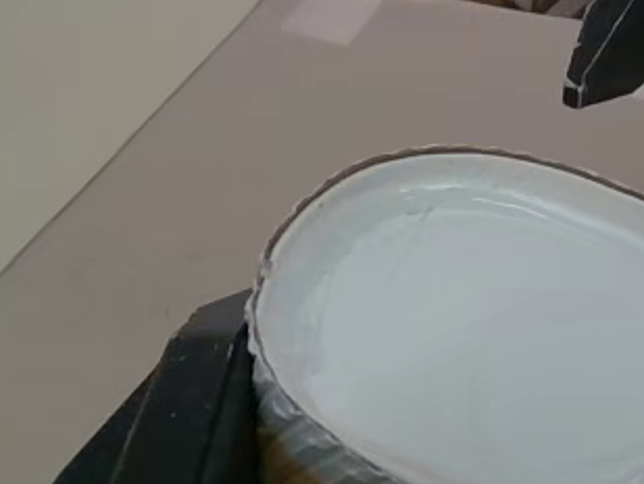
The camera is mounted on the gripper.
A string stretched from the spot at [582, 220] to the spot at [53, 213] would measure 0.357 m.
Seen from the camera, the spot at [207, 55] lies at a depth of 0.567 m.
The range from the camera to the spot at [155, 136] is 0.476 m.
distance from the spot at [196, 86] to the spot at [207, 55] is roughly 0.048 m
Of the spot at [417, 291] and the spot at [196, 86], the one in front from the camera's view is the spot at [417, 291].
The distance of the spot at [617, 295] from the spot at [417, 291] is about 0.021 m.
